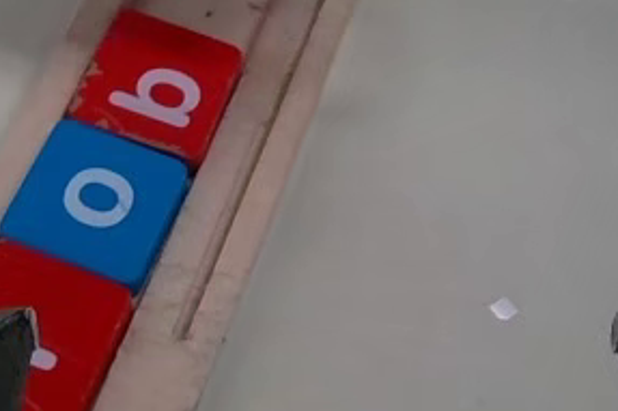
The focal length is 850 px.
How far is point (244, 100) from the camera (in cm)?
19.4
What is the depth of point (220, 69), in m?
0.188
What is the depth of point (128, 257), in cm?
17.1
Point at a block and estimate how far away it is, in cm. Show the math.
Location: (100, 199)
Edge pixels: (28, 173), (167, 231)
Apparent size = sqrt((167 - 28)^2 + (231 - 173)^2) = 151 px
Actual size: about 3.1 cm
Depth = focal length * actual size / apparent size = 850 * 3.1 / 151 = 17.5 cm
